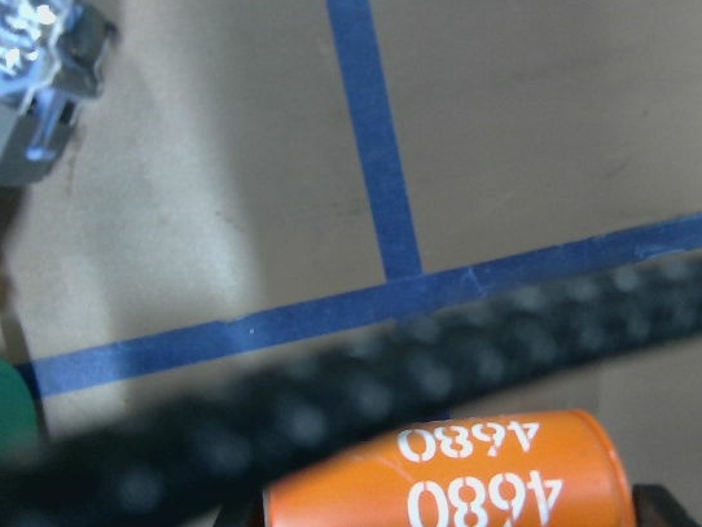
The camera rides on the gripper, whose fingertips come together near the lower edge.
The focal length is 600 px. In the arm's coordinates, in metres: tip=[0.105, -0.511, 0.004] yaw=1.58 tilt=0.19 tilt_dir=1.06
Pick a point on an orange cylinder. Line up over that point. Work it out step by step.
Orange cylinder: pixel (514, 503)
Going straight down, the gripper lands at: (433, 480)
Gap right in the picture: about 0.007 m
Gap up in the picture: about 0.019 m, after correcting for the viewing angle (in raw pixels, the point is below the landing spot)
Picture right, in the arm's axes = (cos(yaw), sin(yaw)) = (cos(1.58), sin(1.58)) = (-0.009, 1.000)
Picture up, in the arm's axes = (-sin(yaw), cos(yaw)) = (-1.000, -0.009)
Move = gap right * picture right + gap up * picture up = 0.007 * (-0.009, 1.000) + 0.019 * (-1.000, -0.009) = (-0.019, 0.007) m
New position = tip + move = (0.105, -0.511) + (-0.019, 0.007) = (0.086, -0.504) m
Length of the move = sqrt((-0.019)^2 + 0.007^2) = 0.02025 m
Lined up before the move (within 0.02 m)? 0.02025 >= 0.02, so no
